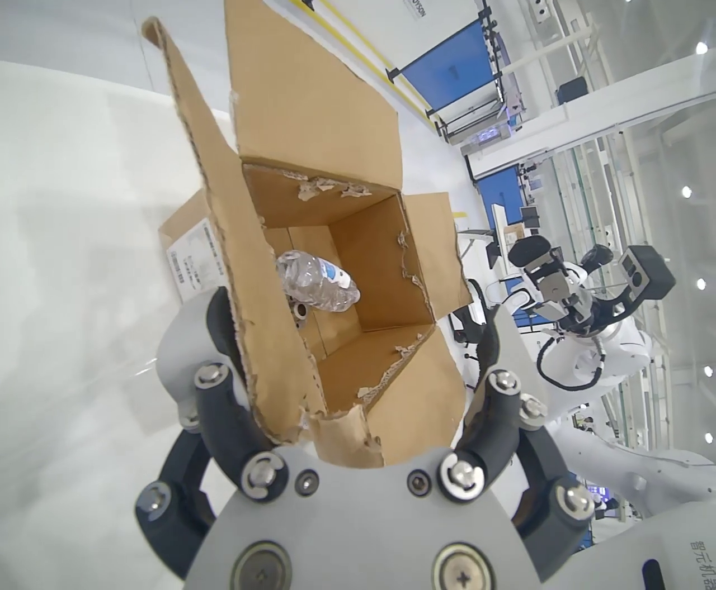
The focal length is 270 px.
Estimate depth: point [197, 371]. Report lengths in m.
0.08 m.
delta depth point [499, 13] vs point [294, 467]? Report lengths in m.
3.94 m.
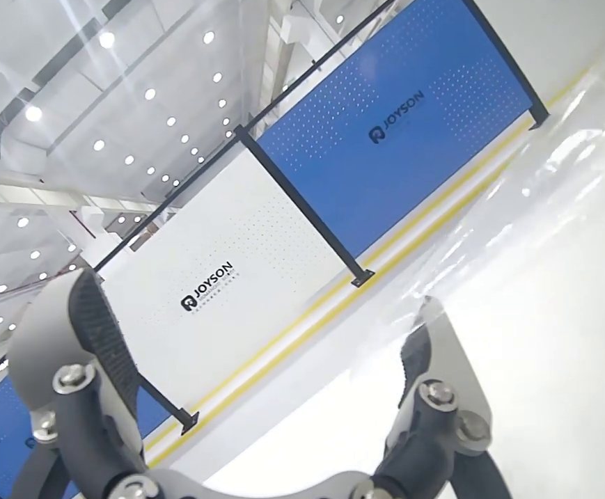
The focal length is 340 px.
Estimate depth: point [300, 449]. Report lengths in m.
0.28 m.
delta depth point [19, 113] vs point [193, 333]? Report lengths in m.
2.20 m.
